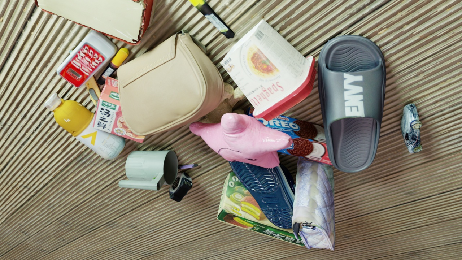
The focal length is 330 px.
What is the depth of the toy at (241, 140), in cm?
59.3
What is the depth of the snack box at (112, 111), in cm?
70.2
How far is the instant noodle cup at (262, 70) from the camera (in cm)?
53.9
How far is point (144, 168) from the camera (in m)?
0.753
